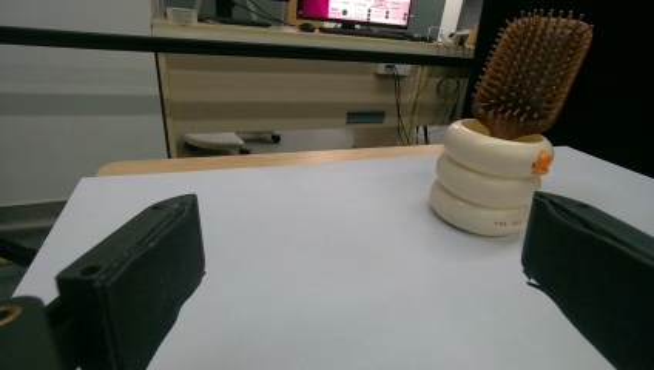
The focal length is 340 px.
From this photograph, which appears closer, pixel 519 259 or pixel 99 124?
pixel 519 259

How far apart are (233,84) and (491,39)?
1.05 metres

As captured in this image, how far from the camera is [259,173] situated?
422 mm

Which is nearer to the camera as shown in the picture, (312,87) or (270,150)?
(312,87)

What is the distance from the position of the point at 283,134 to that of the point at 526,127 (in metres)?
2.09

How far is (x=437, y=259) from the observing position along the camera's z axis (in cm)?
29.7

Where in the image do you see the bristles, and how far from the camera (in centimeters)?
[531,73], 32.6 centimeters

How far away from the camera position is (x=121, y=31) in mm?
1103

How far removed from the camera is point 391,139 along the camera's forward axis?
5.893 feet

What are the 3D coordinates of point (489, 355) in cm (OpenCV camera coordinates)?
(10.3, 10.9, 21.2)

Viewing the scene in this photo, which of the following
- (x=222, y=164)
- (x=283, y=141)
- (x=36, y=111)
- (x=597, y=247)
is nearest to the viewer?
(x=597, y=247)

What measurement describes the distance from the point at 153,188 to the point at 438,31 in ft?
6.18

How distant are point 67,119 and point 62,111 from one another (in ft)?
0.09

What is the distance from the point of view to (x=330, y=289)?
0.25 metres

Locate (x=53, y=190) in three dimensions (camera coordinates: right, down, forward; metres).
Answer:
(-1.029, 0.020, 1.246)

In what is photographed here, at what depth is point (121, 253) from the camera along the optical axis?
0.06 metres

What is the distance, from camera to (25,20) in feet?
3.29

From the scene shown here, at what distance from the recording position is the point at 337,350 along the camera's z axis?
8.11 inches
